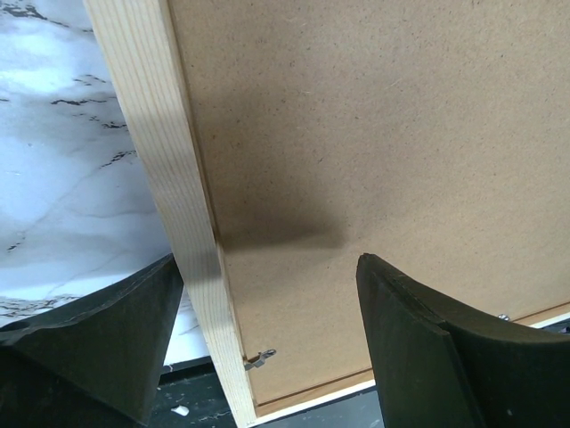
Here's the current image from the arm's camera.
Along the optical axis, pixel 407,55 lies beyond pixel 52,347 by 5.3 centimetres.
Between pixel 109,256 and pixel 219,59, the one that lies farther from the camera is pixel 109,256.
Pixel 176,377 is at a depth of 22.5 centimetres.
